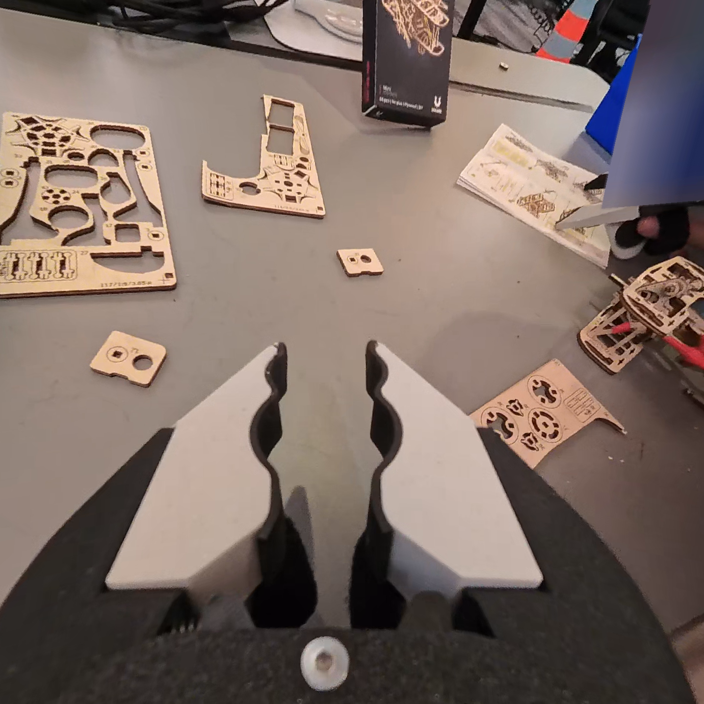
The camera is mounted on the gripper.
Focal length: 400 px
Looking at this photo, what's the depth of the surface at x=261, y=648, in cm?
4.7
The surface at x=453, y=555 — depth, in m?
0.065
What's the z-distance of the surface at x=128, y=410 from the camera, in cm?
18.3
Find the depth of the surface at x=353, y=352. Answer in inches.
9.7
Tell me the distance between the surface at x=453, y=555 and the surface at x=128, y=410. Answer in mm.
172
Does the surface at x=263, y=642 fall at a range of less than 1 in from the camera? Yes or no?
No.
